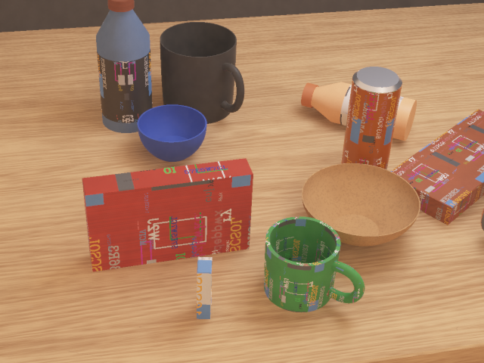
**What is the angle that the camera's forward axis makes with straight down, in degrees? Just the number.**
53

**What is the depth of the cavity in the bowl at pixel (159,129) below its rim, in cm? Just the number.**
3.5

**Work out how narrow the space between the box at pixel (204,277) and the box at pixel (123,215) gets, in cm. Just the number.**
6.3

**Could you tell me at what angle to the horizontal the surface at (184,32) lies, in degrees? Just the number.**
90

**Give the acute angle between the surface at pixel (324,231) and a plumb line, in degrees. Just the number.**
2

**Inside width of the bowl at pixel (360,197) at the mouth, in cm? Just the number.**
12.1

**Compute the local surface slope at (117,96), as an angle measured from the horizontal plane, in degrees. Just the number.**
90

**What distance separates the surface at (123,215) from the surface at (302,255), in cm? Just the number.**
18.3

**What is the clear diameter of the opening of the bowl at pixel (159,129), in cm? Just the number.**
7.8

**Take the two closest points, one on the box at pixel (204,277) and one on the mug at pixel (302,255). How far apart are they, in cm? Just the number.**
5.3

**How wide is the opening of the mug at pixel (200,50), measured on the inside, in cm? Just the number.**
9.2

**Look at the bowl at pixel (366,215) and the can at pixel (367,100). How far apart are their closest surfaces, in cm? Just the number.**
1.0

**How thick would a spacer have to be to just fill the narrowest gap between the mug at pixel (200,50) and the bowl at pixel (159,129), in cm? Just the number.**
2.0

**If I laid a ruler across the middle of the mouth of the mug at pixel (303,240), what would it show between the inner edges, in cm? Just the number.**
6.3

